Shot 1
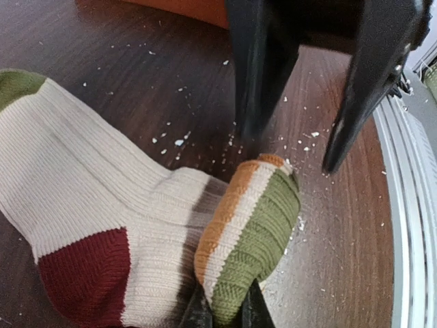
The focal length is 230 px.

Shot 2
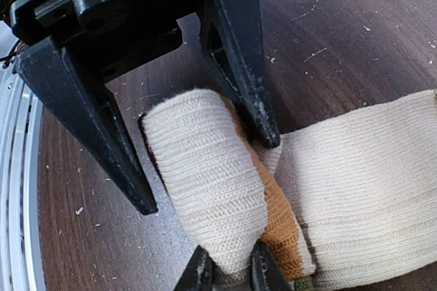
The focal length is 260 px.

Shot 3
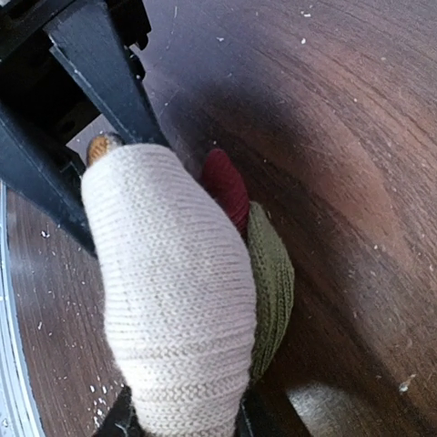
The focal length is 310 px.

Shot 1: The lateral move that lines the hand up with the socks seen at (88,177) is 0.071 m left.
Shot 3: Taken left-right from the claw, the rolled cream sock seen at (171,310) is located 0.004 m left.
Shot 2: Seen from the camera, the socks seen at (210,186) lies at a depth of 0.081 m.
